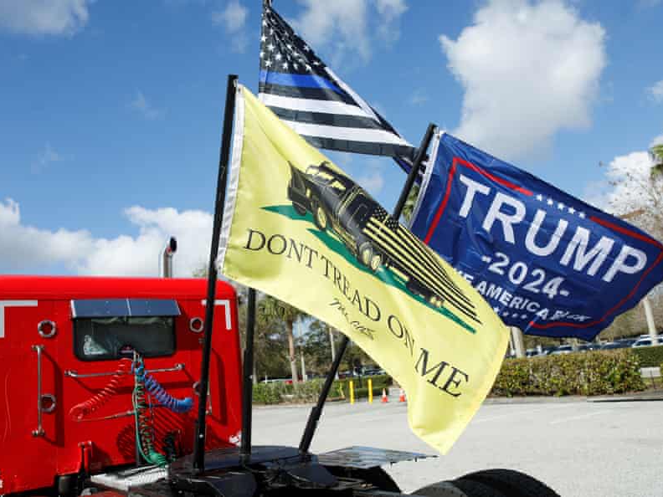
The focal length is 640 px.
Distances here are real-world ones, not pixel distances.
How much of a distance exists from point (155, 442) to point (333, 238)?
8.64 ft

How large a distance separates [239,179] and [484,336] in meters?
1.26

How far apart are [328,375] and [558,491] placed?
4.84m

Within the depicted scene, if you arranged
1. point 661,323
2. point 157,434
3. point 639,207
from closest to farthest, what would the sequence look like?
point 157,434
point 639,207
point 661,323

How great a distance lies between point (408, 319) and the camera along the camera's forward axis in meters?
2.70

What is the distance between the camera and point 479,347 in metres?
2.75

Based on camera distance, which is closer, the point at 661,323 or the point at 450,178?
the point at 450,178

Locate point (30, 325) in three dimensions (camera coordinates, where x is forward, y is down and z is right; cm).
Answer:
(427, 52, -204)

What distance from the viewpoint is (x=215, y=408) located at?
490 cm

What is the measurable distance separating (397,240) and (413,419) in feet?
2.86

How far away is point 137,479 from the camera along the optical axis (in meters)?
3.67

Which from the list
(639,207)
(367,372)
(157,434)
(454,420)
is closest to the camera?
(454,420)

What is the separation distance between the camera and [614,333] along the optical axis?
63556 millimetres

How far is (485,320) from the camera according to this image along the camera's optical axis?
9.42 feet

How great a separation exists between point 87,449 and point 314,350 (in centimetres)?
6594

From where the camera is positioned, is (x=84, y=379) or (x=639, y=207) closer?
(x=84, y=379)

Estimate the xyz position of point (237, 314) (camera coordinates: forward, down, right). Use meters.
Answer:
(5.18, 0.54, -0.77)

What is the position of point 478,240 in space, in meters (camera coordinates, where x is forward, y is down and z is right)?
(4.00, -0.05, 0.92)

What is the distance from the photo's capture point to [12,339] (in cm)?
419

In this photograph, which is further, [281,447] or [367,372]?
[367,372]

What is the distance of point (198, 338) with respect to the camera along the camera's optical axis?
194 inches

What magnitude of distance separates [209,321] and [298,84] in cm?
189

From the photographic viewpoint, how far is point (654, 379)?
21.0 m
